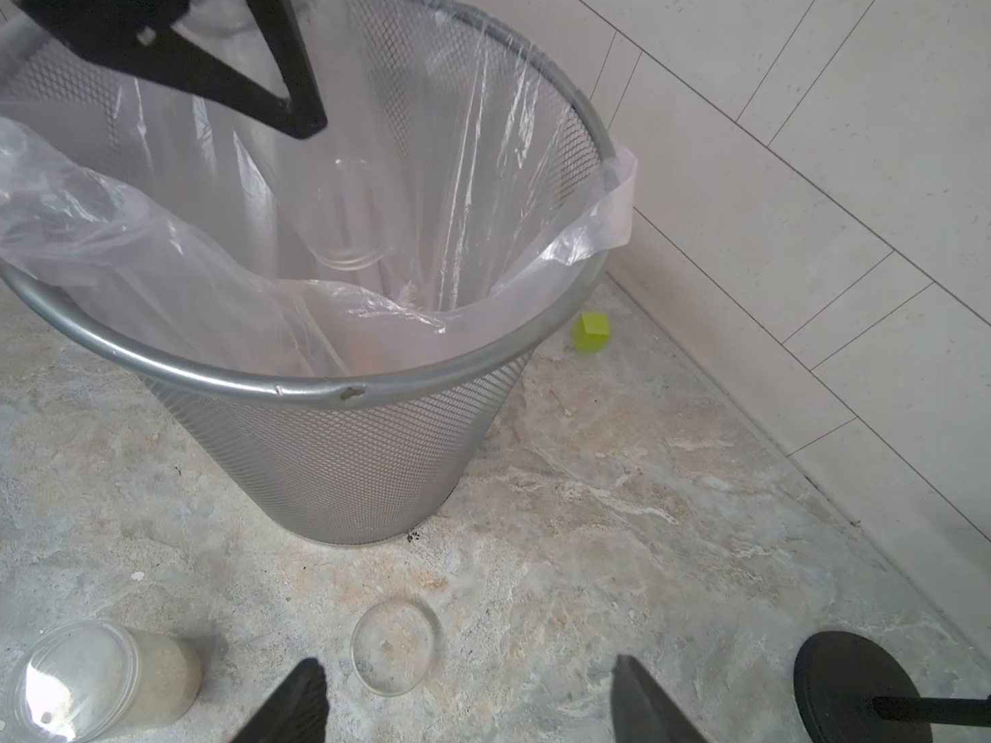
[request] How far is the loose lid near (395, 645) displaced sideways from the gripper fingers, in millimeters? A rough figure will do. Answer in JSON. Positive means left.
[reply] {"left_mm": 55}
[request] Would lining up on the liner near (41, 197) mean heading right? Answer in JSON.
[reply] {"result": false}
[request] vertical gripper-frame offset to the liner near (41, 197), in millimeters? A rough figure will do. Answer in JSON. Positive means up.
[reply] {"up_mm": 82}
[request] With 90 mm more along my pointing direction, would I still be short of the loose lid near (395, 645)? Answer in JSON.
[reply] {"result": true}
